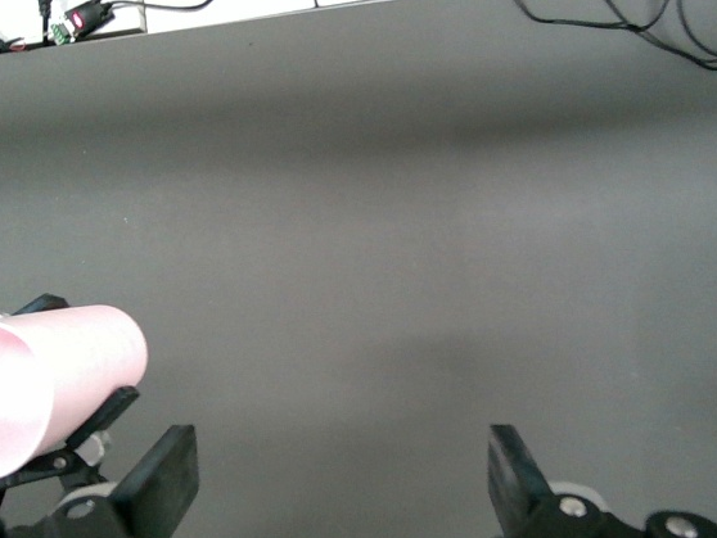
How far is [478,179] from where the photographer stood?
62.9cm

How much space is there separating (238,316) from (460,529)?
0.404 m

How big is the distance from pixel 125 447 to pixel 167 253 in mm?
274

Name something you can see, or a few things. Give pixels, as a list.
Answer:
- cup [41,381]

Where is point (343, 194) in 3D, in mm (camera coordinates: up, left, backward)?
(96, 19, -645)

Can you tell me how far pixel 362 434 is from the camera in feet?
2.140

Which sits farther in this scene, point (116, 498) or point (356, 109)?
point (356, 109)

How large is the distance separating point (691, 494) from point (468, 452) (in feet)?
0.931

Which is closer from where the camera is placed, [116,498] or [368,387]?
[116,498]

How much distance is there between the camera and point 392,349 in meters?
0.645

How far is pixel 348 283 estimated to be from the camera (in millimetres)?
648

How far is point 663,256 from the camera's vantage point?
610 millimetres

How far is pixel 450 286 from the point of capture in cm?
63.6

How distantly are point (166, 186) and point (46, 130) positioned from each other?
187mm

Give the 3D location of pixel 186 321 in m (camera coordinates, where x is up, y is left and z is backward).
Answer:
(-0.071, 0.230, -0.671)

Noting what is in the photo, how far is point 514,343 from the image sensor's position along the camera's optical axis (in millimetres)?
630

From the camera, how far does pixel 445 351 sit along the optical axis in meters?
0.639

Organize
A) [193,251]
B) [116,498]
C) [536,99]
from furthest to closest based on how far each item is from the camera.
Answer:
[193,251], [536,99], [116,498]
